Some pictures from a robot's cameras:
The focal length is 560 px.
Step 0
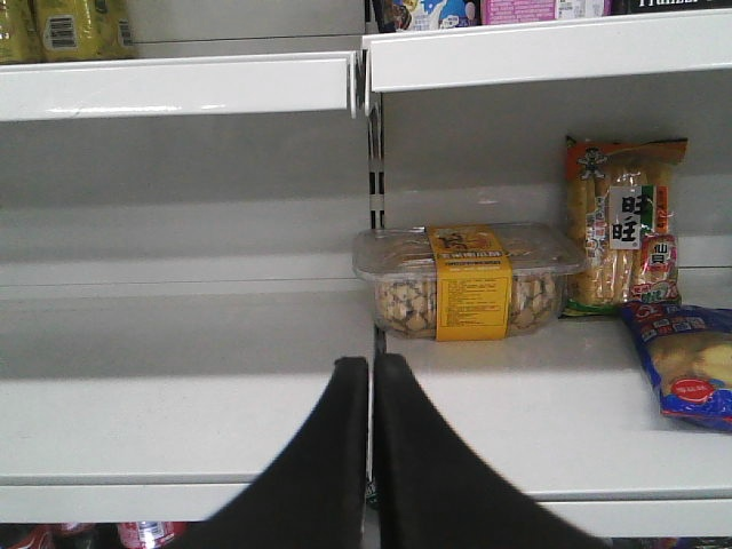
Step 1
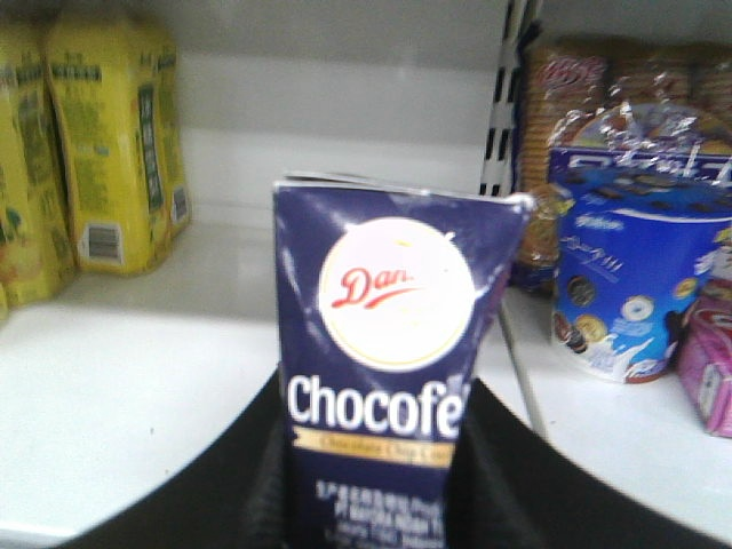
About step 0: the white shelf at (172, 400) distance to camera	53 centimetres.
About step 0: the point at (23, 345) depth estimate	65 centimetres.
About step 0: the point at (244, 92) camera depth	32 centimetres.
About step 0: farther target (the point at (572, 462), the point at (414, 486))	The point at (572, 462).
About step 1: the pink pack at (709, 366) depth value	29 centimetres.
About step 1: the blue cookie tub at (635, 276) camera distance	29 centimetres.
